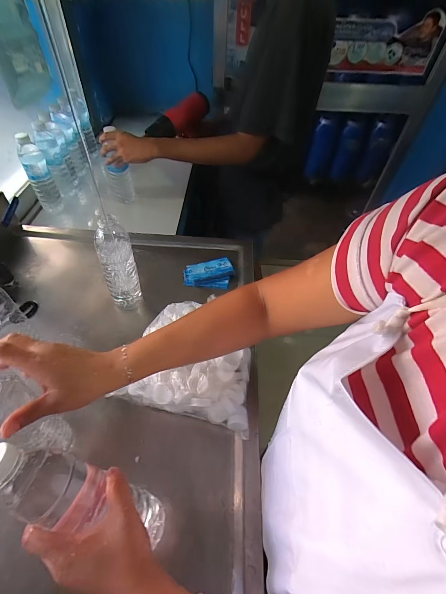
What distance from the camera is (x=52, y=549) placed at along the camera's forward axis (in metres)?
0.254

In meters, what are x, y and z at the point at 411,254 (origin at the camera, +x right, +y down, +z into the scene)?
(0.137, -0.032, 0.220)

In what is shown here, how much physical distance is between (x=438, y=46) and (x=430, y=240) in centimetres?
135.1

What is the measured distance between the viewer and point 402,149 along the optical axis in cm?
141.7

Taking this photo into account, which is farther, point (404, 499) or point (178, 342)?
point (178, 342)

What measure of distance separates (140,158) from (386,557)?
2.637 ft

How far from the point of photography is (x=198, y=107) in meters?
0.898

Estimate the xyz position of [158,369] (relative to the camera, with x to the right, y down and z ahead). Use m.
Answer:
(-0.082, 0.089, 0.357)

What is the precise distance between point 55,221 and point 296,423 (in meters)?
0.886

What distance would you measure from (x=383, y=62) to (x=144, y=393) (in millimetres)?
1405

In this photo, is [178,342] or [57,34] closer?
[178,342]

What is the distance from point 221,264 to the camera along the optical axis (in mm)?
673

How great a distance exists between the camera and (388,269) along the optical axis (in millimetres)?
242

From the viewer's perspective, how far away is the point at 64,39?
3.238 ft

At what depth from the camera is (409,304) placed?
0.220m

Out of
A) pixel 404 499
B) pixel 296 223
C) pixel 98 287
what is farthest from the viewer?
pixel 296 223

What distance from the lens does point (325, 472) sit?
0.235m

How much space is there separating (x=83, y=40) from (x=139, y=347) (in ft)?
4.125

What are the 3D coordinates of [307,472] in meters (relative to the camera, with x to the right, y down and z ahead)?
(0.072, 0.152, 0.257)

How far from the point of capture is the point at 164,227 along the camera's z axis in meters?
0.964

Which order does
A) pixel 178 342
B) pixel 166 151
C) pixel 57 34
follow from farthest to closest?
pixel 57 34 > pixel 166 151 > pixel 178 342

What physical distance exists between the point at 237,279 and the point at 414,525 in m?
0.569

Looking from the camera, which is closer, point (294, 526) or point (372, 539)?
point (372, 539)
